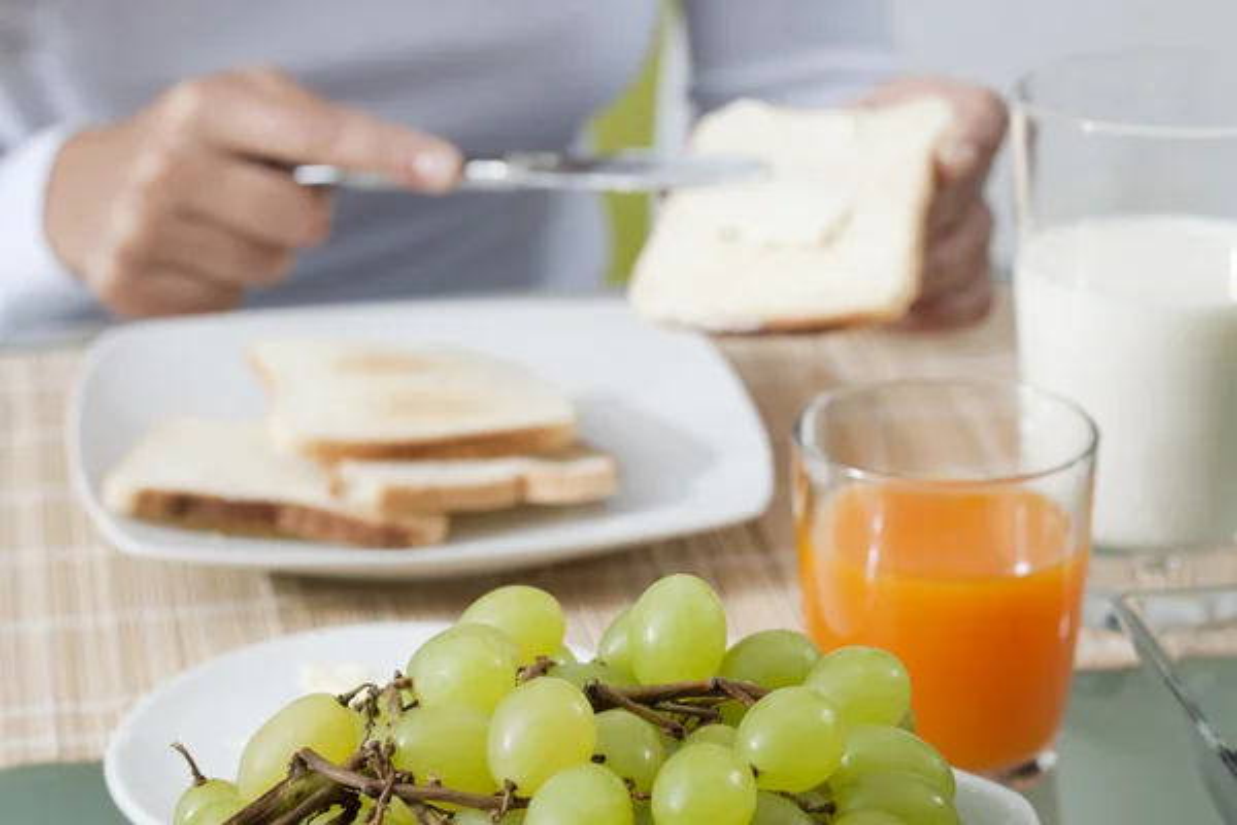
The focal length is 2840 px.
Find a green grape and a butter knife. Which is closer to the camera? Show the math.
Green grape: at (541, 733), depth ≈ 60.2 cm
Butter knife: at (565, 172), depth ≈ 102.3 cm
Comparison: 60.2 < 102.3
Closer: green grape
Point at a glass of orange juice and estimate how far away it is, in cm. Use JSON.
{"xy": [951, 553], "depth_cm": 76.3}
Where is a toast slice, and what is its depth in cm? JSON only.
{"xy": [248, 489], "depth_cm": 88.3}
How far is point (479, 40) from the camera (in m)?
1.344
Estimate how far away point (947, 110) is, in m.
1.102
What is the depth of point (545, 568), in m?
0.880
